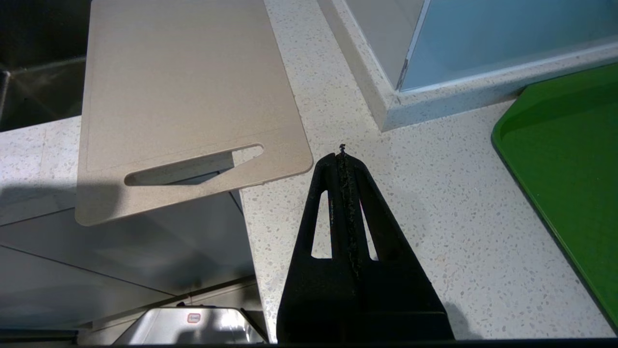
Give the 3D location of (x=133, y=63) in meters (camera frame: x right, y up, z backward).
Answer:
(-0.230, 0.145, -0.411)

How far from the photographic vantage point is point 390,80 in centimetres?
32.5

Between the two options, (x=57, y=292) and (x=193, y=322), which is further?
(x=193, y=322)

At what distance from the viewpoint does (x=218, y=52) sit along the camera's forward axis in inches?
16.35

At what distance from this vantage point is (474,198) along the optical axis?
0.31 metres

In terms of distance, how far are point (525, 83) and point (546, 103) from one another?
0.03m

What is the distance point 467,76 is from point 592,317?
0.805 feet

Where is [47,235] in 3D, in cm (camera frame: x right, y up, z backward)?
(-35.9, -8.5, -42.8)

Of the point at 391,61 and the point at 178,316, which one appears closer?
the point at 391,61

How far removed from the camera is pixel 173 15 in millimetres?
453

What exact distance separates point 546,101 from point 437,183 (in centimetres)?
15.6

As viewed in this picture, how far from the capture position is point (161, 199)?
0.32 metres

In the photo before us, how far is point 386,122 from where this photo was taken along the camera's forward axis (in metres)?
0.34

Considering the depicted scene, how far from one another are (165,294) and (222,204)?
608mm

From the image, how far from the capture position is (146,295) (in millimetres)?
846

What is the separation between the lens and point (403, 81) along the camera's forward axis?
0.31m

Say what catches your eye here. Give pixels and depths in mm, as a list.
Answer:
- green tray (565, 159): 328 mm

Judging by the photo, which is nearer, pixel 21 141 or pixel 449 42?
pixel 449 42
